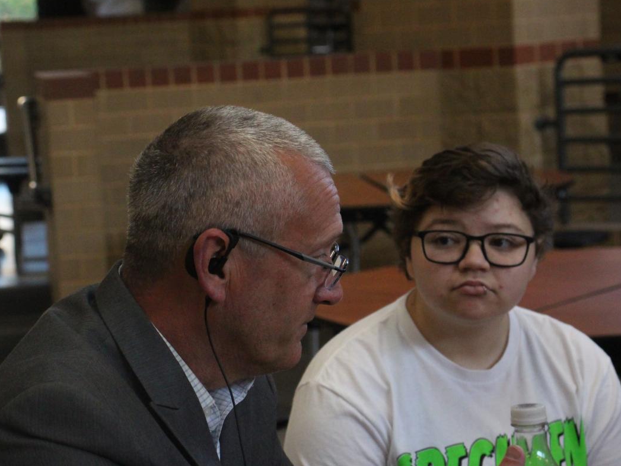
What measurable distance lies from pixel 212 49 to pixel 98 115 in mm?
9074

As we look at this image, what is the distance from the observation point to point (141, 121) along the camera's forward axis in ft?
34.1

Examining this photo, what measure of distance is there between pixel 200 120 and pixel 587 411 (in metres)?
1.65

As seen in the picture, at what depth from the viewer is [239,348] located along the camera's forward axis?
8.08ft

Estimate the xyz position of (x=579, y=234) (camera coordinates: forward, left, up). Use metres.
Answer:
(8.36, -1.07, -0.01)

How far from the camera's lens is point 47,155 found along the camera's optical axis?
9925mm

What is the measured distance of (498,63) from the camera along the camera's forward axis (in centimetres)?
1113

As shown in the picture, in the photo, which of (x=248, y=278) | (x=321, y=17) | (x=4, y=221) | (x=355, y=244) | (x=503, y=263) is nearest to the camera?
(x=248, y=278)

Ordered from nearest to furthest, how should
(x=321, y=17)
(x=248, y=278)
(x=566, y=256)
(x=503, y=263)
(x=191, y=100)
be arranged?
(x=248, y=278)
(x=503, y=263)
(x=566, y=256)
(x=191, y=100)
(x=321, y=17)

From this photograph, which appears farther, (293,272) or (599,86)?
(599,86)

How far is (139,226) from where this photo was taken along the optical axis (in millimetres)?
2420

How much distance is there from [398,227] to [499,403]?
1.65 feet

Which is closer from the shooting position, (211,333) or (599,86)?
(211,333)

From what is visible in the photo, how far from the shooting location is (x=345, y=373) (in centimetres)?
375

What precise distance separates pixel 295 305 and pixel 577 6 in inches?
365

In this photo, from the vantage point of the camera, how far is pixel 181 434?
2.35 metres

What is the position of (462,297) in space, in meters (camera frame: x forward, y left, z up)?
(3.85, -0.28, -0.12)

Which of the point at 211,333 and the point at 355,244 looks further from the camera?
the point at 355,244

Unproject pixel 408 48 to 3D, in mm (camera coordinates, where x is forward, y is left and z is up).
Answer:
(11710, -546, 1030)

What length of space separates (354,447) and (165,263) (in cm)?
127

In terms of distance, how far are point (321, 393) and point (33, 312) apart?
7.26 m

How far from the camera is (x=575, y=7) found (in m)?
11.5

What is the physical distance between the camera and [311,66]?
35.9ft
